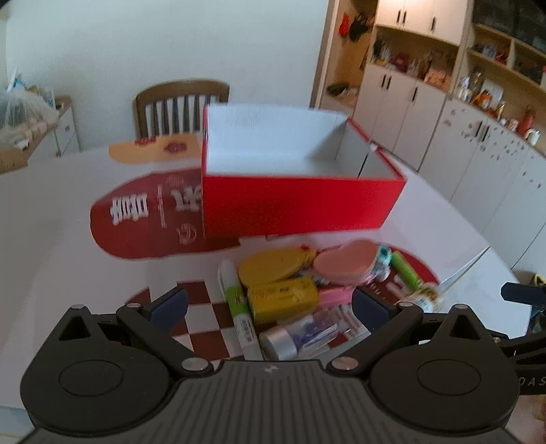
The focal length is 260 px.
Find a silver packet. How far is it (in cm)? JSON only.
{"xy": [297, 336], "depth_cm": 23.0}
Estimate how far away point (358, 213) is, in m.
0.352
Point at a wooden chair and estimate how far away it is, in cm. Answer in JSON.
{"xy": [182, 88], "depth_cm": 99.4}
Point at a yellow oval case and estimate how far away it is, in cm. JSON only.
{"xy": [269, 268], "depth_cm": 27.8}
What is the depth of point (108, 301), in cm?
23.6
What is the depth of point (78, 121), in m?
0.868
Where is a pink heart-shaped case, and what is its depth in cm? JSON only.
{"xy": [344, 262], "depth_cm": 26.6}
